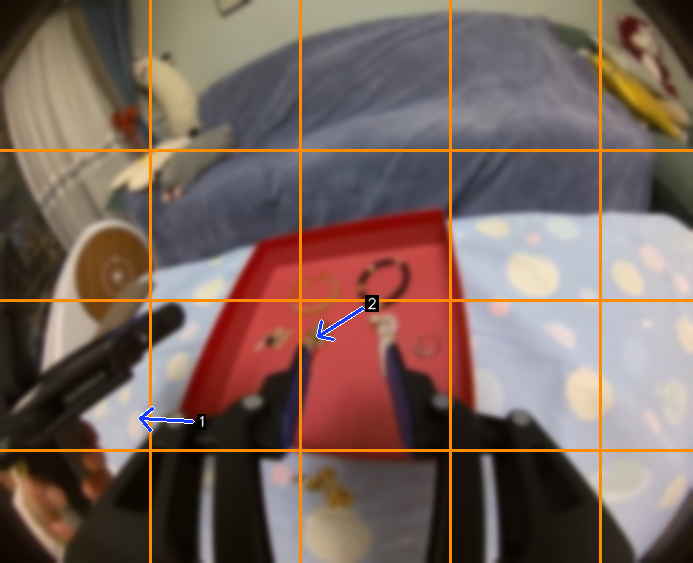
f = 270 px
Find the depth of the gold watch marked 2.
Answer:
258 mm
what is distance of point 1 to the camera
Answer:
244 mm
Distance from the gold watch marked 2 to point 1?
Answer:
285 mm
